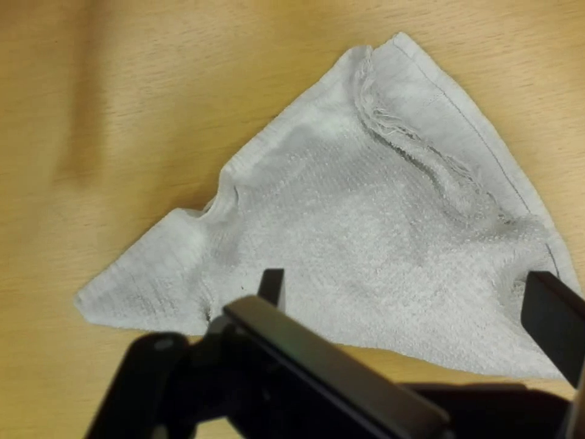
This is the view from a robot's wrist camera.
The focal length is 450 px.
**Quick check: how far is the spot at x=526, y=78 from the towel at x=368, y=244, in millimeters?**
187 mm.

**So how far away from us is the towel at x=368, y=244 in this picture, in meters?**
0.377 m.

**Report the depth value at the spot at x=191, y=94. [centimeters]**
41.1 cm.

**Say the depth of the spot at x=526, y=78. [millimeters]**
353 mm.

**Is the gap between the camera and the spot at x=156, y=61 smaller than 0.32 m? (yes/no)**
No.

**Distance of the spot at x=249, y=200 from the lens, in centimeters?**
40.3 cm.

